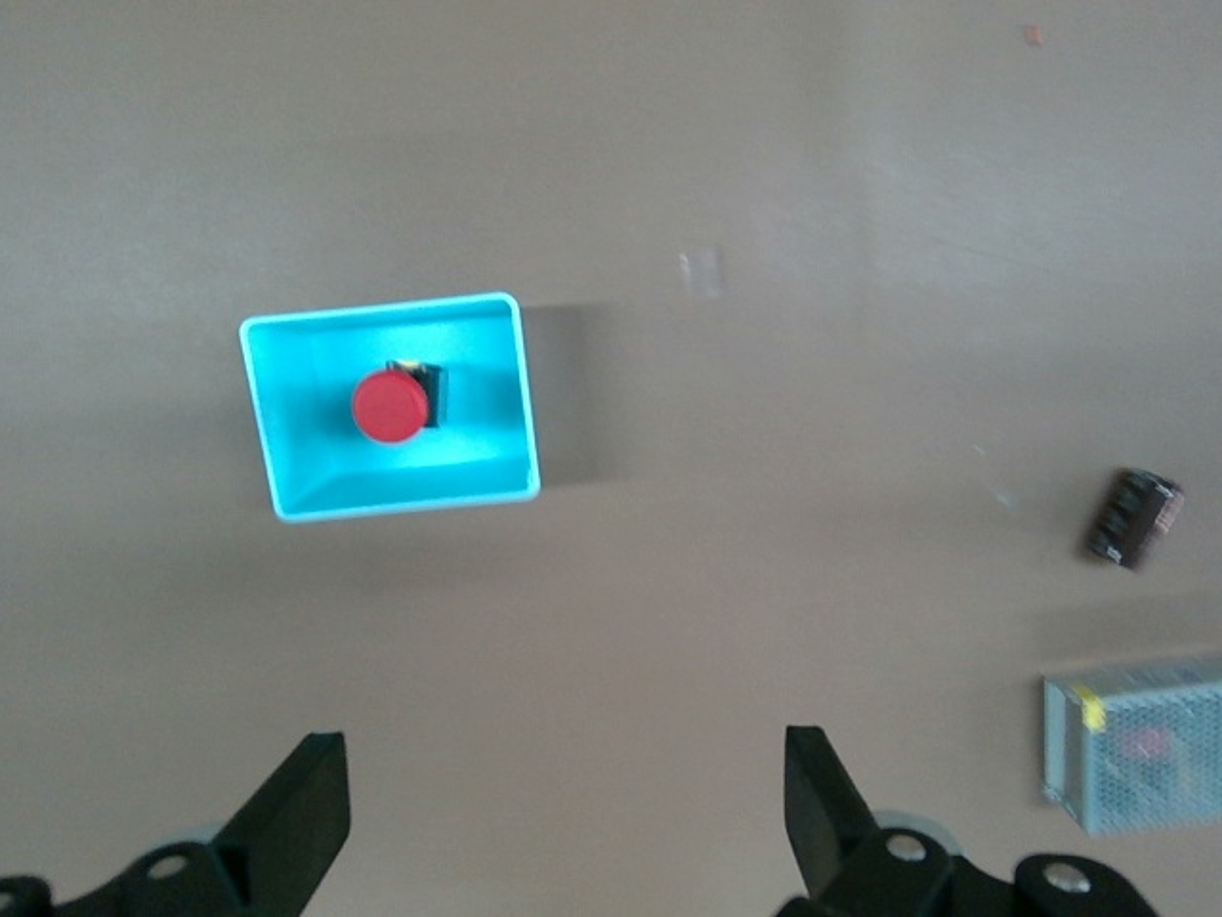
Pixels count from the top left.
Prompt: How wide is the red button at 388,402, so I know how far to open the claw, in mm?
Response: Roughly 38 mm.

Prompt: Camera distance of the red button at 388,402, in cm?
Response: The depth is 37.6 cm.

